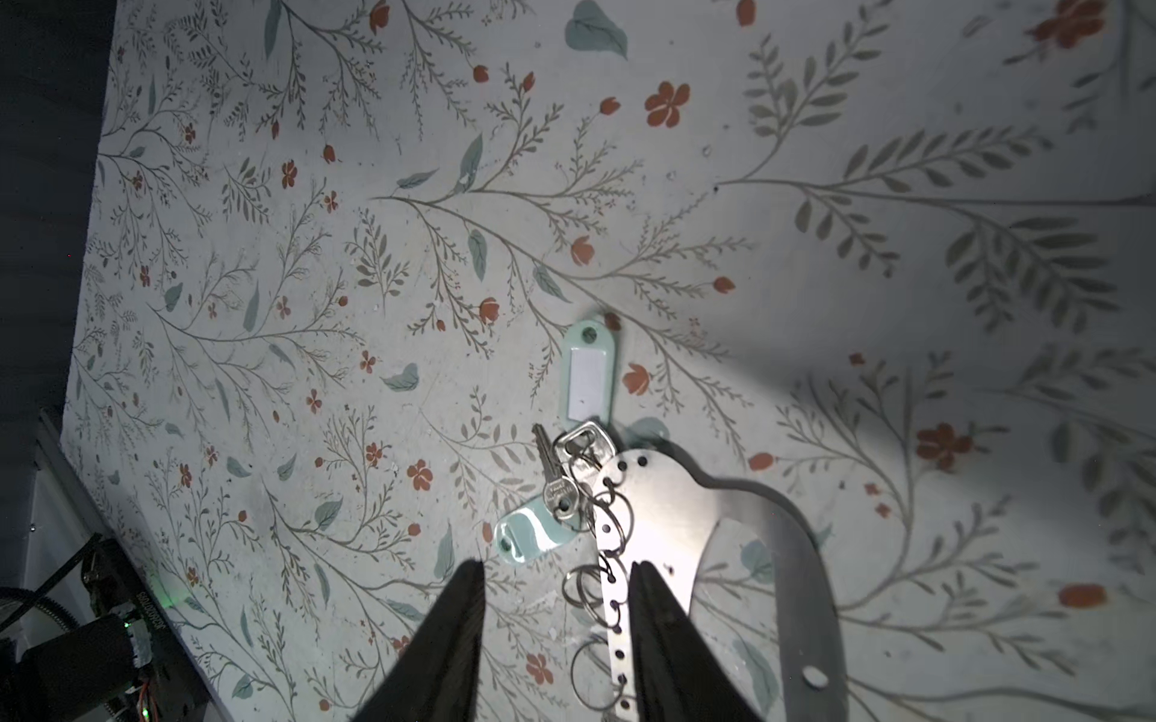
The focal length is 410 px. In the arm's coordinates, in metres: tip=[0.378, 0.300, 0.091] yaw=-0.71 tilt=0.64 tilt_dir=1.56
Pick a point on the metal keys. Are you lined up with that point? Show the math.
Metal keys: pixel (560, 485)
Spot straight below the gripper: (635, 485)
Offset right in the picture ≈ -0.034 m
Offset up in the picture ≈ -0.004 m
Picture right, in the arm's axes = (cos(yaw), sin(yaw)) = (cos(-0.71), sin(-0.71)) = (0.758, -0.652)
Picture up, in the arm's axes = (-sin(yaw), cos(yaw)) = (0.652, 0.758)
Move = offset right × picture right + offset up × picture up = -0.034 × (0.758, -0.652) + (-0.004) × (0.652, 0.758) = (-0.028, 0.019) m
Target = tip + move = (0.378, 0.300) + (-0.028, 0.019) = (0.350, 0.319) m
Distance to move = √((-0.028)² + 0.019²) = 0.034 m
Lined up (within 0.02 m)? 0.034 ≥ 0.02, so no
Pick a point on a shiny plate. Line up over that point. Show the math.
Shiny plate: pixel (663, 512)
Spot straight below the gripper: (635, 485)
Offset right in the picture ≈ 0.011 m
Offset up in the picture ≈ -0.009 m
Picture right, in the arm's axes = (cos(yaw), sin(yaw)) = (cos(-0.71), sin(-0.71)) = (0.758, -0.652)
Picture up, in the arm's axes = (-sin(yaw), cos(yaw)) = (0.652, 0.758)
Move = offset right × picture right + offset up × picture up = 0.011 × (0.758, -0.652) + (-0.009) × (0.652, 0.758) = (0.002, -0.014) m
Target = tip + move = (0.378, 0.300) + (0.002, -0.014) = (0.380, 0.286) m
Distance to move = √(0.002² + (-0.014)²) = 0.014 m
Lined up before moving (within 0.02 m)? 0.014 < 0.02, so yes
